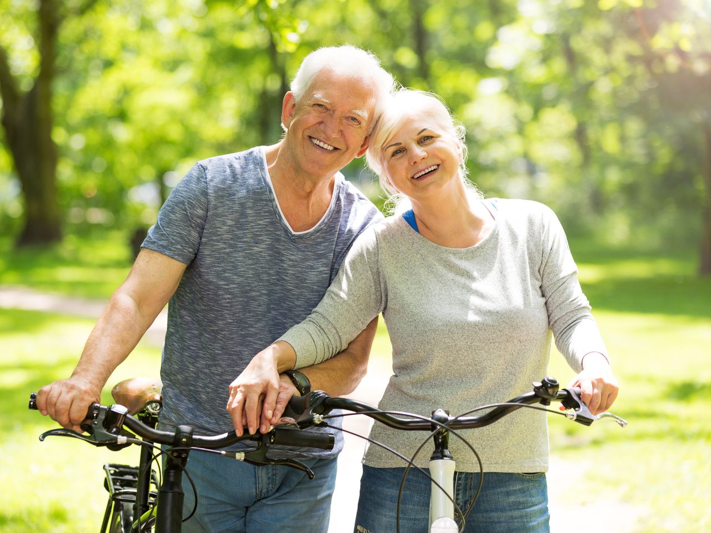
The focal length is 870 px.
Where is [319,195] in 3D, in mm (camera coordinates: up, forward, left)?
(241, 2945, 121)

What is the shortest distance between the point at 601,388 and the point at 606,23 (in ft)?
57.5

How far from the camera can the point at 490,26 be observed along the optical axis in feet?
83.5

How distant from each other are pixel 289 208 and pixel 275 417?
0.80m

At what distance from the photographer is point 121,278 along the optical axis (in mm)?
18609

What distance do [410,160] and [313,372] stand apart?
2.34ft

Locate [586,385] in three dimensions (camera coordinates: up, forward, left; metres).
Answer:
(-0.32, 2.34, -0.62)

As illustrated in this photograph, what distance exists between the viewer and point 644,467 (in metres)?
6.62

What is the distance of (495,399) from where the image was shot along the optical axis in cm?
258

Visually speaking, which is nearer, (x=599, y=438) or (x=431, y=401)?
(x=431, y=401)

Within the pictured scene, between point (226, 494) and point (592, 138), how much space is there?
33452 mm

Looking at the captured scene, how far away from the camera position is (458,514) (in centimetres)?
265

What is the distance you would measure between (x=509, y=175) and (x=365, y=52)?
3359 centimetres

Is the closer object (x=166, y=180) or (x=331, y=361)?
(x=331, y=361)

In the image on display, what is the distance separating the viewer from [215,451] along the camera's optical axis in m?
2.27

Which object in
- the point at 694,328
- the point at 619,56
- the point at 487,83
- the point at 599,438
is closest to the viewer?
the point at 599,438

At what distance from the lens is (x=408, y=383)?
266 cm

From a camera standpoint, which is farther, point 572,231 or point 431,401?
point 572,231

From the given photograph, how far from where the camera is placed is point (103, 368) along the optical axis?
2436 millimetres

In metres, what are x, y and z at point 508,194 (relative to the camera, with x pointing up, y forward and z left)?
(2.87, 34.88, -6.11)

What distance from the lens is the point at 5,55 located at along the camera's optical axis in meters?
24.2

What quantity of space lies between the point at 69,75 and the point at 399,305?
2930 cm

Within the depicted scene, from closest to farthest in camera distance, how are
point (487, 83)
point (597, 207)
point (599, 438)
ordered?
1. point (599, 438)
2. point (487, 83)
3. point (597, 207)
